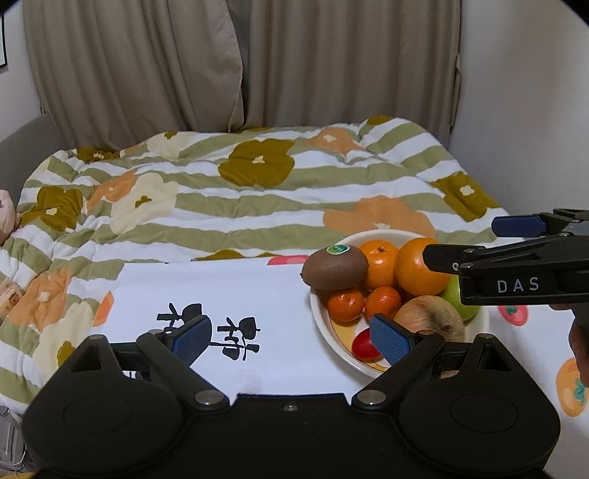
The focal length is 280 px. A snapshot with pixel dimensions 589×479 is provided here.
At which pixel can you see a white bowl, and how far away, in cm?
[319, 324], 24.7 cm

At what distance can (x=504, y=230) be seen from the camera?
0.579ft

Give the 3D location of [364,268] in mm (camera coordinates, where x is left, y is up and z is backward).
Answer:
(-72, -12, -260)

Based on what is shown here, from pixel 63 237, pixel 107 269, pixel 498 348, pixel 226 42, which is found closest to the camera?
pixel 498 348

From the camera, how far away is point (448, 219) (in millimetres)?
663

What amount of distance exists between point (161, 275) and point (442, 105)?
4.652 ft

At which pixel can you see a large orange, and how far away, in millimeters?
(416,269), 238 millimeters

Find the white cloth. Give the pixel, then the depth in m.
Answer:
(221, 291), 0.321 m

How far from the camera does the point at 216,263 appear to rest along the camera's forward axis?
1.193ft

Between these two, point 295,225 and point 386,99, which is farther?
point 386,99

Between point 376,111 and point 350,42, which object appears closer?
point 350,42

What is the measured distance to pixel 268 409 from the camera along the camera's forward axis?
59mm

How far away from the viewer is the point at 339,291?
0.880ft

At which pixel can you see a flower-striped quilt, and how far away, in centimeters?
(258, 206), 74.7 centimeters

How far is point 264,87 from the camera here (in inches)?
40.79

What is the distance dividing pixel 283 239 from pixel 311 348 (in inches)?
16.10

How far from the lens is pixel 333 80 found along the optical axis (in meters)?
1.05

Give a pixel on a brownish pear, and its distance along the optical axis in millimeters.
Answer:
(431,319), 202 millimeters

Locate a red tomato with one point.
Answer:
(364, 345)

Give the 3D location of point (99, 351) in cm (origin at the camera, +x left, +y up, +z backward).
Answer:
(6.7, -3.3, -7.5)

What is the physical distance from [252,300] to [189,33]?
3.610 feet

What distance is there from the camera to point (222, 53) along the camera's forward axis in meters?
0.81

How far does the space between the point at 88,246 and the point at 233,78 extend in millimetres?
803
